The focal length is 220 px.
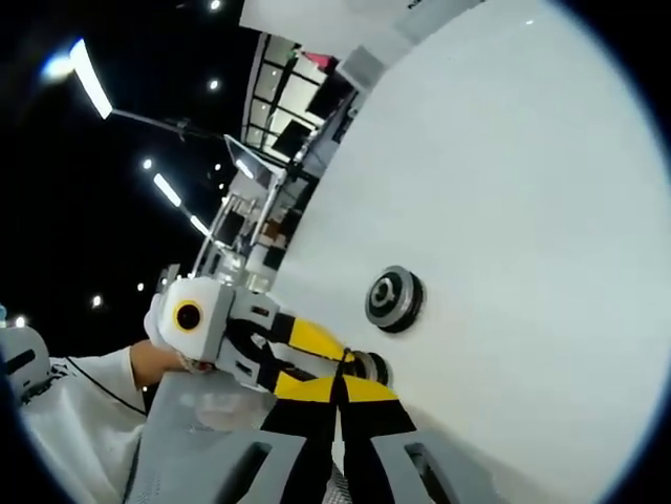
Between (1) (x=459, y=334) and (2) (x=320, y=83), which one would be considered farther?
(2) (x=320, y=83)

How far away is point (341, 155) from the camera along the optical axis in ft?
1.864

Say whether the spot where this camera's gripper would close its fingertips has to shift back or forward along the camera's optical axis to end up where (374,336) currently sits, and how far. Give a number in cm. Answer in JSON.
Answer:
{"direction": "forward", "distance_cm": 3.7}

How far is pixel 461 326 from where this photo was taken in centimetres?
10.4

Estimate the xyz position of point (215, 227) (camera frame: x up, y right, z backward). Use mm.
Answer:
(918, -2884, -4564)

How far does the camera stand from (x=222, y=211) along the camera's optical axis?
4.600 meters

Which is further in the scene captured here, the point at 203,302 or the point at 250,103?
the point at 250,103

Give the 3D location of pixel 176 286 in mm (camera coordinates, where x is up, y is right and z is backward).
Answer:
(-17, -142, -156)

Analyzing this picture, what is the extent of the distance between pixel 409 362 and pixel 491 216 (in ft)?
0.341

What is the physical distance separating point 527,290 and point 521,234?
32 millimetres

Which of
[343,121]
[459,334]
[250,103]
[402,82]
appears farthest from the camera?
[250,103]

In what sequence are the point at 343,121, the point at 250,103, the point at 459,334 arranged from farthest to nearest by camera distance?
the point at 250,103
the point at 343,121
the point at 459,334

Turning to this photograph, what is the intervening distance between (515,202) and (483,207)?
0.024 m

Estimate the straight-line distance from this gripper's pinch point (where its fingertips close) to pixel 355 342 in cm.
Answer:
5.5

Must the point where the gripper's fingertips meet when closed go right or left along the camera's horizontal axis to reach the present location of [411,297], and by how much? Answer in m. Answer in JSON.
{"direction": "right", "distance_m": 0.040}

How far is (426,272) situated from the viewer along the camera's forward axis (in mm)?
145

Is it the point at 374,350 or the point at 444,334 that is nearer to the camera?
the point at 444,334

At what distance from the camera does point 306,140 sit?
7.906 feet

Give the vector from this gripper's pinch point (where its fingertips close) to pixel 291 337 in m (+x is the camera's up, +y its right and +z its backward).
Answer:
(0.010, -0.038, -0.027)

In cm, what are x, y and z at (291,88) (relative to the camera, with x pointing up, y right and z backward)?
(285.7, -75.2, -266.0)

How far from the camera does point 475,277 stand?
0.356 feet

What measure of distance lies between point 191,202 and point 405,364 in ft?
15.550

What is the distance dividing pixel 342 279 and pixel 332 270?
37 mm

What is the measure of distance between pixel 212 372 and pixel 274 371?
8.29 inches

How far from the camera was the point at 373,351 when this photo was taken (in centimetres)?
15.6

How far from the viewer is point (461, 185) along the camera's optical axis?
143 mm

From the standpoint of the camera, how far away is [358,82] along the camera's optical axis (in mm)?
1143
